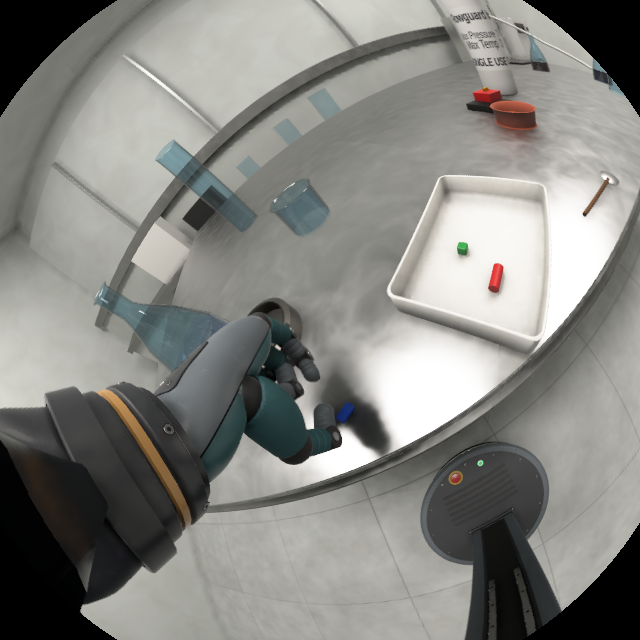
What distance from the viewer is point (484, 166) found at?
0.685 ft

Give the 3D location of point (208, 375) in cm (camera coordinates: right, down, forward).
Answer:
(-4.3, 2.2, 8.0)

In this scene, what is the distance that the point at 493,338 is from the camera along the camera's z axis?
130 millimetres

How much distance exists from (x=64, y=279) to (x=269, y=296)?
2.97m

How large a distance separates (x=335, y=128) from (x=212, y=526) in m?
2.57

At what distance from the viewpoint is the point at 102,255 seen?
147.6 cm

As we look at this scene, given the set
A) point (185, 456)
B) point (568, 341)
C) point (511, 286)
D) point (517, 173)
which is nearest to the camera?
point (185, 456)

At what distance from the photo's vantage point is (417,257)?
0.20 m

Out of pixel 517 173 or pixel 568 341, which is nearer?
pixel 517 173

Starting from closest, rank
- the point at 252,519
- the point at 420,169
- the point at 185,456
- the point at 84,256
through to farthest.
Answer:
the point at 185,456, the point at 420,169, the point at 252,519, the point at 84,256

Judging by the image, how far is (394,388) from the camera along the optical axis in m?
0.17

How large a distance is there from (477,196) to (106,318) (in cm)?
274.1

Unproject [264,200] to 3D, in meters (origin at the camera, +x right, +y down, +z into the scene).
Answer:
(-0.171, -0.368, 0.623)

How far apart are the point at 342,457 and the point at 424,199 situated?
1.004ft

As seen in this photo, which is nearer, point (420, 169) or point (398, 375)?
point (398, 375)

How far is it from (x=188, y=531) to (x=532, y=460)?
2454mm

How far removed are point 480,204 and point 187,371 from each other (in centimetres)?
30.0

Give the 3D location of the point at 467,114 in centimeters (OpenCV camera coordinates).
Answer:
(33.4, -46.5, 28.6)

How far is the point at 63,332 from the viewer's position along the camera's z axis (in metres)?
1.18

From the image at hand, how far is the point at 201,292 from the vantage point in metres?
0.55

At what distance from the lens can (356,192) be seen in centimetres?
34.3

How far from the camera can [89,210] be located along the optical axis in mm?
1137

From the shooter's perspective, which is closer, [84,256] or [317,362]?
[317,362]
